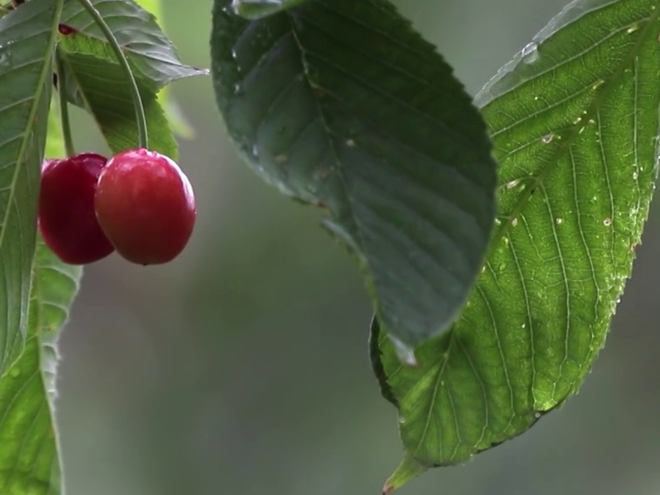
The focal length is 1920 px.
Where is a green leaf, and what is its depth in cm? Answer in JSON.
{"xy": [553, 211], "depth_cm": 35.8}
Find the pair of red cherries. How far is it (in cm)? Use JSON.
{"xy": [115, 207], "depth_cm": 33.6}
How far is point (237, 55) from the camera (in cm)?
30.7
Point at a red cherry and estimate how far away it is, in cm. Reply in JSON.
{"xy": [146, 207], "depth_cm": 33.4}
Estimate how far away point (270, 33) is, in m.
0.31
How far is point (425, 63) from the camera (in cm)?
30.6
